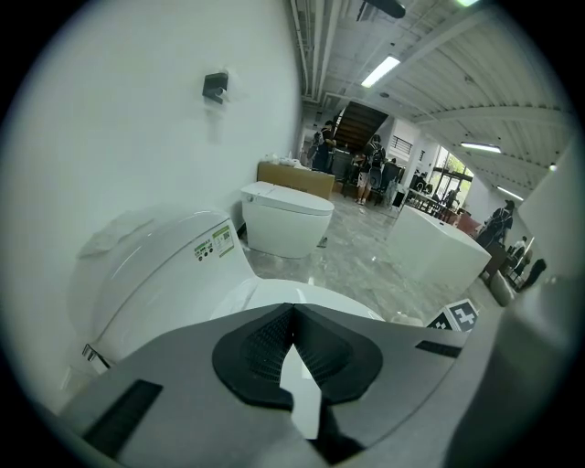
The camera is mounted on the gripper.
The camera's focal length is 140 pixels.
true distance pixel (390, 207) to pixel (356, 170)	1.5m
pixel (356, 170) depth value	3.7m
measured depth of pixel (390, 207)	3.5m
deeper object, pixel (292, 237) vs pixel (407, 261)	pixel (407, 261)
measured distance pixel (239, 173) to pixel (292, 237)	0.7m
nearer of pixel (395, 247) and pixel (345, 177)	pixel (395, 247)
